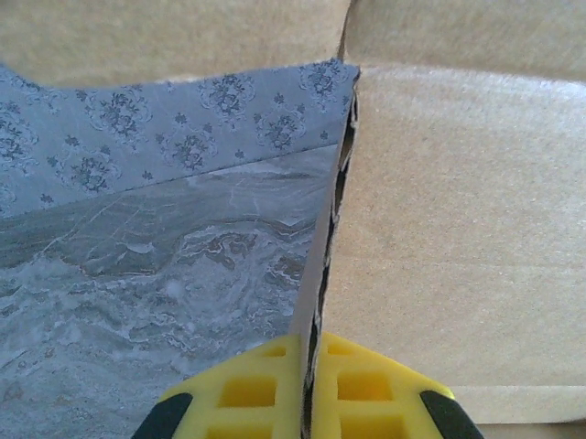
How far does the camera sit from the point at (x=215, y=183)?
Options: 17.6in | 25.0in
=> 17.6in
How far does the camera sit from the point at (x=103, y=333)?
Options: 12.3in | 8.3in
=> 12.3in
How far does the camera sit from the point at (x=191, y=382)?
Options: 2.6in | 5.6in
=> 2.6in
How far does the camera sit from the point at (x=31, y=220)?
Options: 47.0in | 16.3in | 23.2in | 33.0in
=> 16.3in
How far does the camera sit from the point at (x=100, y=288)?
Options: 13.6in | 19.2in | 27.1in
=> 13.6in
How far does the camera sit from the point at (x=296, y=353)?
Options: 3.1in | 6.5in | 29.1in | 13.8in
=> 3.1in
